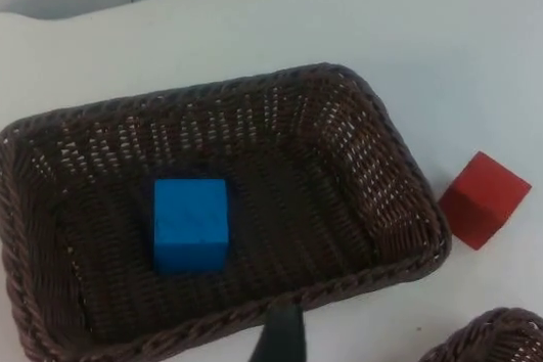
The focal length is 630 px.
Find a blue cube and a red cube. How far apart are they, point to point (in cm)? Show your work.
Blue cube: at (190, 208), depth ≈ 42.4 cm
Red cube: at (482, 198), depth ≈ 49.0 cm
Gap across the image ≈ 22.0 cm
Depth gap = 49.0 - 42.4 = 6.6 cm
Total distance = √(gap across the image² + depth gap²) = √(22.0² + 6.6²) = 23.0 cm
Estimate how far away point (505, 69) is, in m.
0.642
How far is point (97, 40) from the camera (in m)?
0.585
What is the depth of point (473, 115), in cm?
60.2
